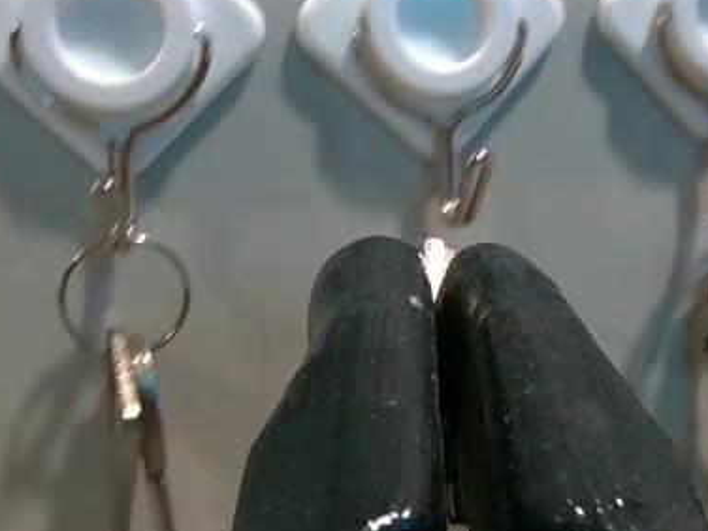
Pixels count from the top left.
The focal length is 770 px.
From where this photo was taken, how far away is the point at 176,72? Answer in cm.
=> ~12.7 cm.
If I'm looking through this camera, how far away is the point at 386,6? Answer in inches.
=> ~5.2 in.
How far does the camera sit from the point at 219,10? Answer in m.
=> ~0.130 m.
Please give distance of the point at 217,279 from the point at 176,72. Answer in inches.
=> ~1.5 in.
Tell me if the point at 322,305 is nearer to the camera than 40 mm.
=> No.
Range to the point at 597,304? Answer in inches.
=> ~6.2 in.
